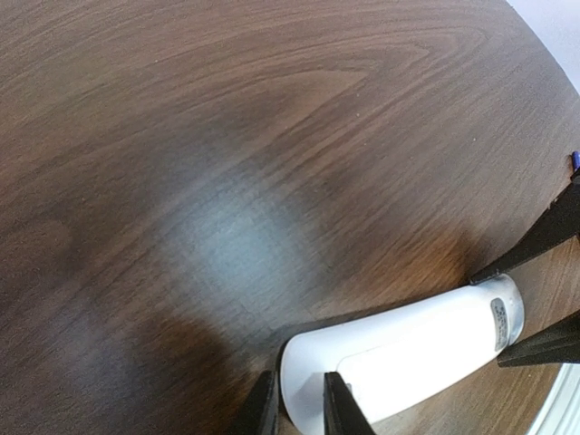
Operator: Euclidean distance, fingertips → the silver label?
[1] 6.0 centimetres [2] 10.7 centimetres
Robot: 2
